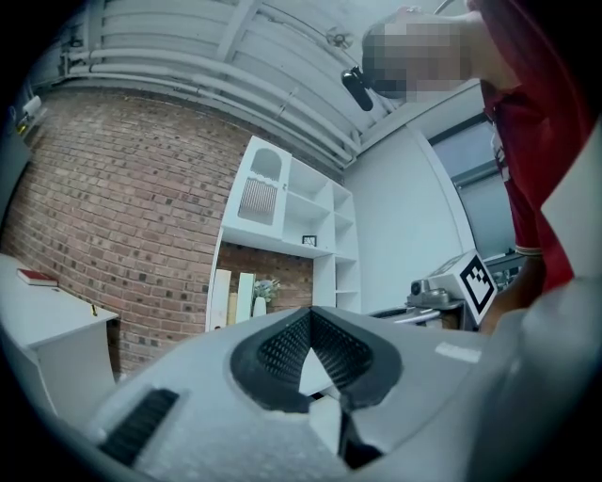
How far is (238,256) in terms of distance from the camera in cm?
88.0

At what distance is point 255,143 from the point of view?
783 millimetres

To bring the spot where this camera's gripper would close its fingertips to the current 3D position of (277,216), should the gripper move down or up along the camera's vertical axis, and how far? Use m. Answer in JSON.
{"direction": "up", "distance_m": 0.172}

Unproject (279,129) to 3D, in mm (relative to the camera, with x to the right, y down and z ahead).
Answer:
(-279, -1214, 1335)

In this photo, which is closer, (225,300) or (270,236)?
(225,300)

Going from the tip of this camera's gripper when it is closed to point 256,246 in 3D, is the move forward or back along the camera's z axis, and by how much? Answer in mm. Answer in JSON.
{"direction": "forward", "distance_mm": 761}

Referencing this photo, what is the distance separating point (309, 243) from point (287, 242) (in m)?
0.372

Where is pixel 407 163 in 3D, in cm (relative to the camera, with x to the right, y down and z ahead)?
(111.3, -82.0, 123.5)

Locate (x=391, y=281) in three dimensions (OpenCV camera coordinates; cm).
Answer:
(81.8, 39.8, 119.0)

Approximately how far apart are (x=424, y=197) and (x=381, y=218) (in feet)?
1.597

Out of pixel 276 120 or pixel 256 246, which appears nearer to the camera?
pixel 256 246

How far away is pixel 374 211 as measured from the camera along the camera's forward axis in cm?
149.4

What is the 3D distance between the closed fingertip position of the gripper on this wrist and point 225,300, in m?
0.550

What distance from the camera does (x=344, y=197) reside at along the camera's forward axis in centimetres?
137.5

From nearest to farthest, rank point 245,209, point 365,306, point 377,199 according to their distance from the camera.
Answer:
point 245,209 → point 365,306 → point 377,199

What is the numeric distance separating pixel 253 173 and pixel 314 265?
2.580ft

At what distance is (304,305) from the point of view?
107.5 centimetres

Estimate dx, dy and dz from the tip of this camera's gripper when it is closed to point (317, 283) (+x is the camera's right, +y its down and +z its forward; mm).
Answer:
(86, 287, 933)

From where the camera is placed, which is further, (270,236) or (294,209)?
(294,209)

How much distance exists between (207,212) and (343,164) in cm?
167.3

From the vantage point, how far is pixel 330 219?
1064mm

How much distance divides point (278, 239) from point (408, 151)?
1.702 metres

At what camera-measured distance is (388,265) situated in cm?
125.9

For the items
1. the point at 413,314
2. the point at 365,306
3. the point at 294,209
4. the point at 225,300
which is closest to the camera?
the point at 413,314

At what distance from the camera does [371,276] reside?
1.370 metres

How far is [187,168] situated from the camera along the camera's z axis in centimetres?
78.1

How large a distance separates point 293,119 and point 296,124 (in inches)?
2.58
